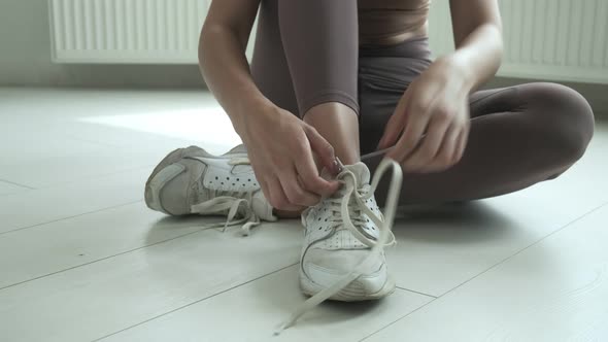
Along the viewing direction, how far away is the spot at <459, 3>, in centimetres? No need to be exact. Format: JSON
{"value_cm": 170}
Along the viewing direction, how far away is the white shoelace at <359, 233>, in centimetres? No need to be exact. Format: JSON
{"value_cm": 139}
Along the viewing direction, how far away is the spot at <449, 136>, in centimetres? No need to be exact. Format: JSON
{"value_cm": 131}
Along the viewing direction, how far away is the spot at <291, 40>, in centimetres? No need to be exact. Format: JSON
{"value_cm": 150}
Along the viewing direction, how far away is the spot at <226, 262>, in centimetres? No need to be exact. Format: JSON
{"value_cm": 154}
